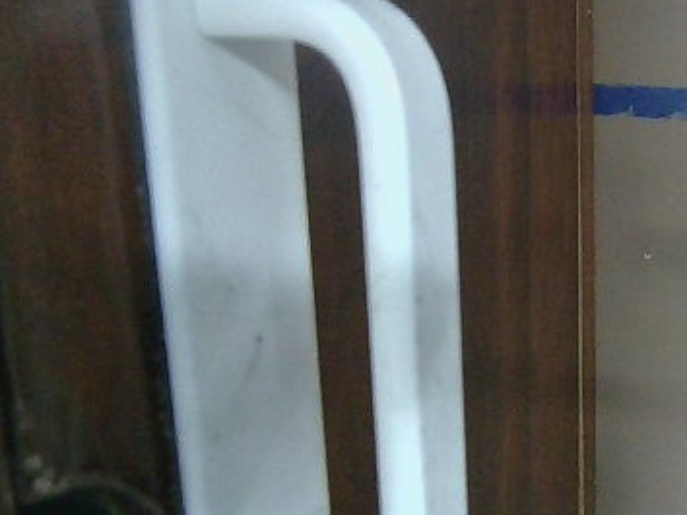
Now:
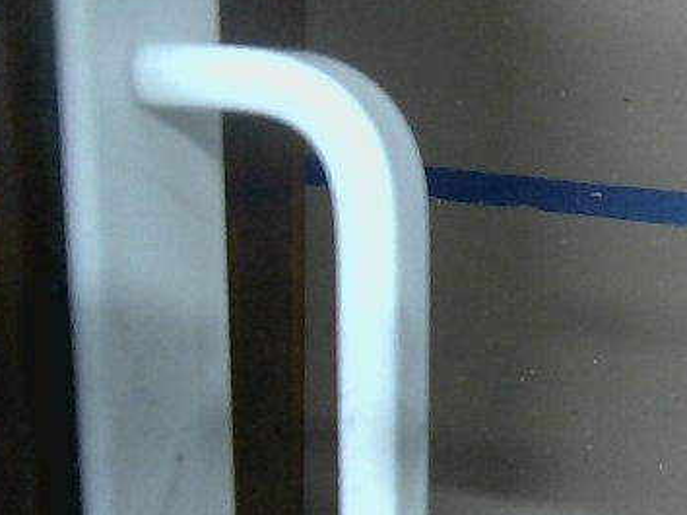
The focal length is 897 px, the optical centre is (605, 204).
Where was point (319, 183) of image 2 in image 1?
[608, 113]
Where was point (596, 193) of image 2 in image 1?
out of view
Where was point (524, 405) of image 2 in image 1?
out of view
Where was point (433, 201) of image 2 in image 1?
out of view
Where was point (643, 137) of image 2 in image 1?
out of view
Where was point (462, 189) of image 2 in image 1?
out of view
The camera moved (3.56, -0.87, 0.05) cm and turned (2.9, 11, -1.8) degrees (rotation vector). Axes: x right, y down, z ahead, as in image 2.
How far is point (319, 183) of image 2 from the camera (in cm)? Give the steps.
In image 1: (608, 113)
Lens distortion: small
Without the rotation = (608, 113) rotated by (-2.9, -11, 1.8) degrees = (436, 155)
Disparity in x = 436 - 319 = 117 px
Pixels from centre = 436 - 605 = -169 px
Depth = (focal length * move right - pixels from centre * move ahead) / disparity = (897 * 3.56 - (-169) * 0.05) / 117 = (3193.32 - (-8.45)) / 117 = 3201.77 / 117 = 27.4 cm
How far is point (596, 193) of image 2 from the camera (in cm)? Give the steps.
In image 1: out of view, so can't triangulate
Depth ~ 26.2 cm
